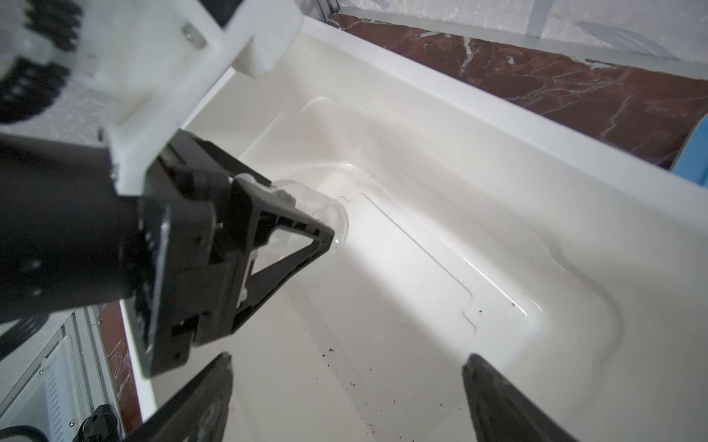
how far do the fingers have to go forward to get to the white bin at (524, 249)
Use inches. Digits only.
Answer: 3.3
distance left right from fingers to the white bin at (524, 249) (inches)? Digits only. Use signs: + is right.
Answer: +5.0
